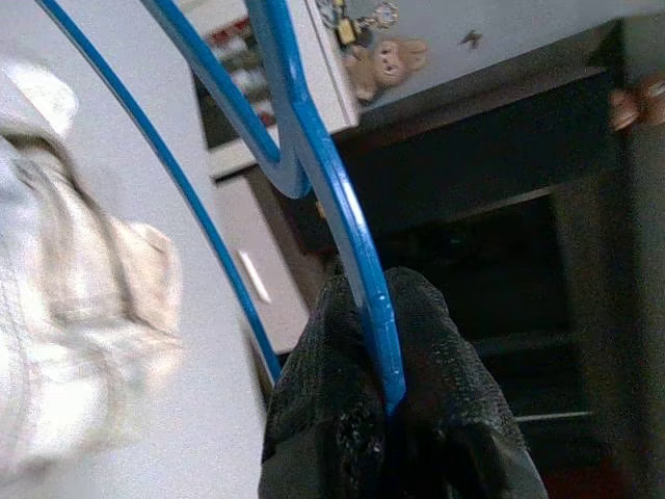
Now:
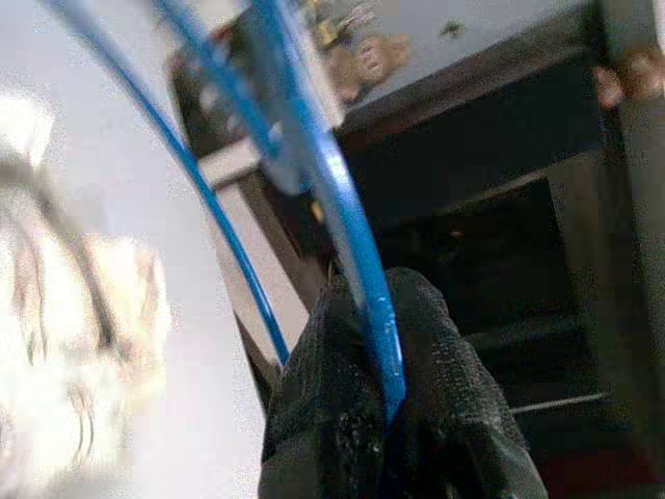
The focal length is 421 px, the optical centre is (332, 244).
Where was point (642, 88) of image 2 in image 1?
[658, 114]
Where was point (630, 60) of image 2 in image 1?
[647, 85]
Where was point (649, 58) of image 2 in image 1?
out of view
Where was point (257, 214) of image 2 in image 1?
[263, 207]
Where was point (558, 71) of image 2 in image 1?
[575, 90]
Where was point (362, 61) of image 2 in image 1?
[379, 63]
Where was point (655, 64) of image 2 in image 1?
out of view
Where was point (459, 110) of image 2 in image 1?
[473, 121]
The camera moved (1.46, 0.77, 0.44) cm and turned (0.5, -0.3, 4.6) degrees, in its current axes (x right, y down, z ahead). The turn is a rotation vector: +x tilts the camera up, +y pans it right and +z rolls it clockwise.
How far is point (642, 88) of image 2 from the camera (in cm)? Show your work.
Match in image 1: (658, 114)
Lens distortion: small
With the camera's turn undone = (658, 114) rotated by (-0.5, 0.3, -4.6) degrees = (649, 92)
Parallax in x = 649 - 642 = 7 px, too small to triangulate
Depth ≈ 102.5 cm
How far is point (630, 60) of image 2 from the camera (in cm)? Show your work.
Match in image 1: (647, 85)
Lens distortion: small
With the camera's turn undone = (647, 85) rotated by (-0.5, 0.3, -4.6) degrees = (636, 64)
Parallax in x = 636 - 630 = 6 px, too small to triangulate
Depth ≈ 100.6 cm
